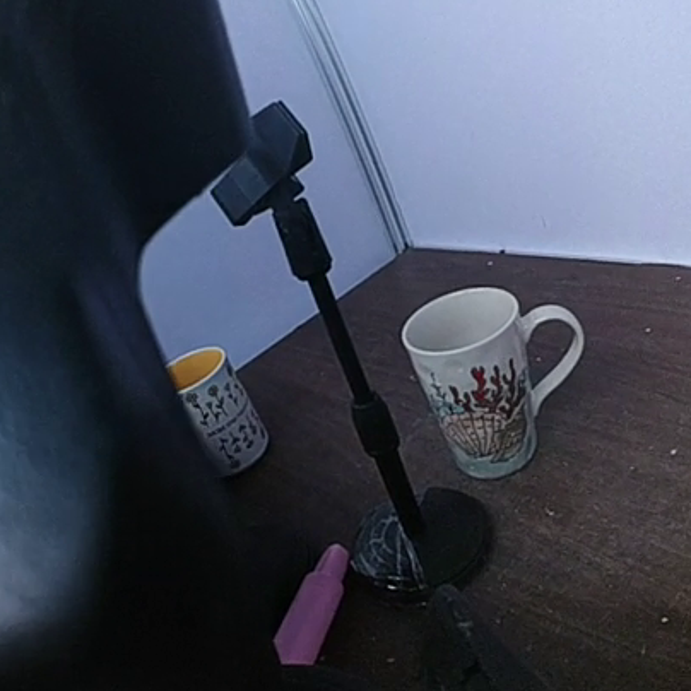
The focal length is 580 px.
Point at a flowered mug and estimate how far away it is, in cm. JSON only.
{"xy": [214, 397], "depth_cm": 57.0}
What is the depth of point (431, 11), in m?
0.718
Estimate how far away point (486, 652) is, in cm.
6.7
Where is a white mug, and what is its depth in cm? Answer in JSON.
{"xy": [472, 389], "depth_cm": 40.0}
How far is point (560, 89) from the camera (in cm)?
62.5
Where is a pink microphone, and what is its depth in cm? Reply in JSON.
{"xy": [310, 618], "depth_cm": 36.7}
